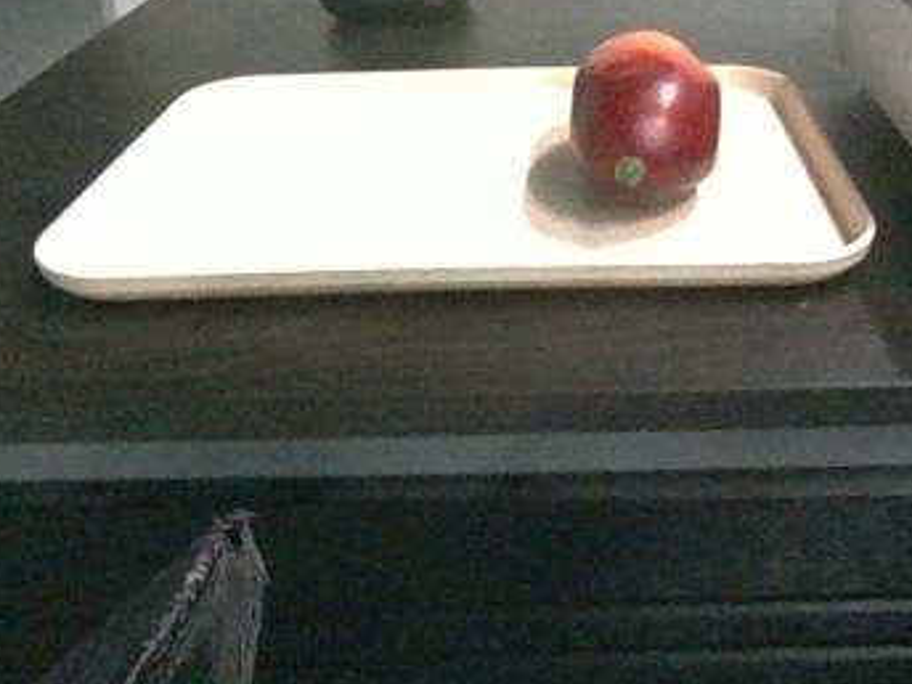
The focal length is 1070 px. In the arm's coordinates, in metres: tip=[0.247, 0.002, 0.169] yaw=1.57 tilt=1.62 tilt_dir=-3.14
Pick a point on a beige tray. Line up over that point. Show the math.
Beige tray: pixel (311, 186)
Spot straight below the gripper: below the picture
Error right in the picture ≈ -0.131 m
Error up in the picture ≈ 0.354 m
Picture right, in the arm's axes = (cos(yaw), sin(yaw)) = (cos(1.57), sin(1.57)) = (0.001, 1.000)
Picture up, in the arm's axes = (-sin(yaw), cos(yaw)) = (-1.000, 0.001)
Move = error right × picture right + error up × picture up = -0.131 × (0.001, 1.000) + 0.354 × (-1.000, 0.001) = (-0.354, -0.131) m
Goal = tip + move = (0.247, 0.002) + (-0.354, -0.131) = (-0.107, -0.129) m
Distance to move = √((-0.354)² + (-0.131)²) = 0.377 m
Lined up already (within 0.02 m)? 0.377 ≥ 0.02, so no
